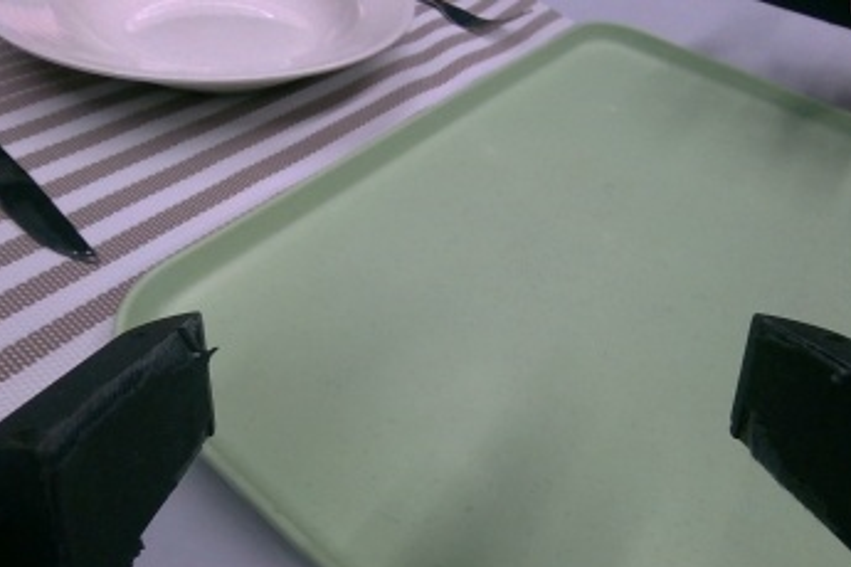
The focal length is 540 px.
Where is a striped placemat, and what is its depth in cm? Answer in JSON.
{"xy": [156, 161], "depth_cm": 23.5}
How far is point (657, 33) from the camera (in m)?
0.396
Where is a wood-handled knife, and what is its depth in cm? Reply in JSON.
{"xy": [25, 203], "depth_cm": 20.8}
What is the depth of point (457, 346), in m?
0.188
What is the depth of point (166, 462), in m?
0.073
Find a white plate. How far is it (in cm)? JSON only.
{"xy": [186, 43], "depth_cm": 29.4}
